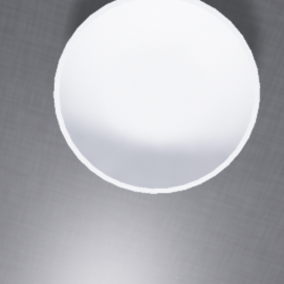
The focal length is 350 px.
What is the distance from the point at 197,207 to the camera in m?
0.256

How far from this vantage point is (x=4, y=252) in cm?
27.3

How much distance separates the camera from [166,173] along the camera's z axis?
23.1 cm

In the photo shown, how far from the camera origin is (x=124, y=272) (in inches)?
10.87

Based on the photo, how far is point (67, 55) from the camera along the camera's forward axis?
198 mm

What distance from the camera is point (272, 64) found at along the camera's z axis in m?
0.221

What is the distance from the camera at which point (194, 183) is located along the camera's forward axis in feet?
0.729

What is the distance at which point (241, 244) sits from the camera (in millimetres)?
265
